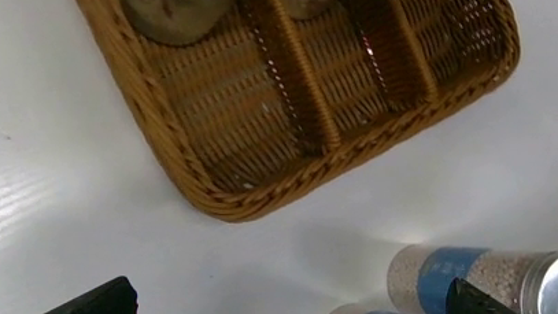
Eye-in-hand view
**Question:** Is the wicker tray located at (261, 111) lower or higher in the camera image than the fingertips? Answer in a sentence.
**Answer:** In the camera image, the wicker tray located at (261, 111) appears higher than the fingertips.

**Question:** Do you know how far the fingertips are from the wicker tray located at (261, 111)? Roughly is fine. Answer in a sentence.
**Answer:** The wicker tray located at (261, 111) is located 252mm from the end effector's fingertips.

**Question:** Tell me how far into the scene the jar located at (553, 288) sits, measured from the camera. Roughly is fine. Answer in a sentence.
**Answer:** The camera is separated from the jar located at (553, 288) by 311mm.

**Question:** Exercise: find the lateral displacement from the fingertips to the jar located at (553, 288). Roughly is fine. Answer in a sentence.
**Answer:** The lateral offset of the jar located at (553, 288) from the gripper fingertips is 147mm to the right.

